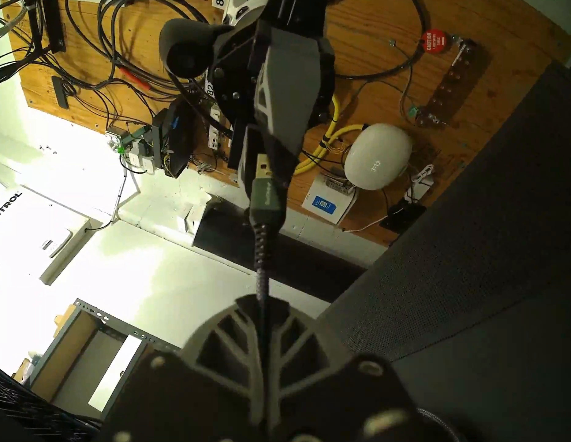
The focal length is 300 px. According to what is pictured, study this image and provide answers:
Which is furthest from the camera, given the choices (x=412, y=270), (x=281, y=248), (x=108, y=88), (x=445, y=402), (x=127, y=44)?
(x=281, y=248)

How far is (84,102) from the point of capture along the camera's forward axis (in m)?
1.440

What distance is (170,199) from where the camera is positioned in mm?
1895

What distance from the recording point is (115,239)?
1.786 meters

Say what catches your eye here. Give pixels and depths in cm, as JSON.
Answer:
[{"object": "plywood board", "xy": [404, 7], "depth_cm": 81.9}]

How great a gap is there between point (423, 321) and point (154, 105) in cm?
145.8

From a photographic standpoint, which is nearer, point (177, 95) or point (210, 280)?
point (177, 95)

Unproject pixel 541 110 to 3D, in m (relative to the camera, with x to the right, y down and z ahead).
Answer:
(0.185, -0.079, 0.189)

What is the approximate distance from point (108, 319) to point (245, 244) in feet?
2.633

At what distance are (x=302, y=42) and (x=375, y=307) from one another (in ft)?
0.943

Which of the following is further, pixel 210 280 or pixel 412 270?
pixel 210 280

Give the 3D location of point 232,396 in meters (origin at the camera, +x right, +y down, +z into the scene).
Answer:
(-0.012, 0.041, 0.066)

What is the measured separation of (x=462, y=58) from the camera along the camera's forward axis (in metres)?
0.860

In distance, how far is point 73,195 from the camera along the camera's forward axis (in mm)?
1830

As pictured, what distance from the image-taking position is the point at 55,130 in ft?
5.630

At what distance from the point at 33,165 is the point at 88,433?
2199mm

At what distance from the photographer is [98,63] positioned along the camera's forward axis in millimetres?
1235

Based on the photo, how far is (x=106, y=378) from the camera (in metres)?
1.116
